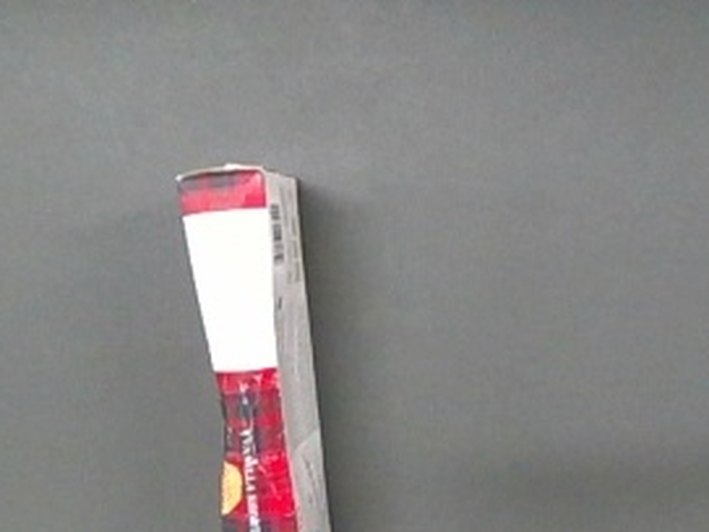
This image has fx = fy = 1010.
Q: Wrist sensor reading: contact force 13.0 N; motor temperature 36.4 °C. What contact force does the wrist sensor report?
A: 13.0 N
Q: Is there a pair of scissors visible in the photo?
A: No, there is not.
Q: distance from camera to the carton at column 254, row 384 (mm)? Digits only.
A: 476
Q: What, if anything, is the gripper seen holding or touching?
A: Nothing visible; no gripper is in view.
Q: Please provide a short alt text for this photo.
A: A long, narrow box with a red and dark plaid pattern and a blank white panel against a plain grey surface.
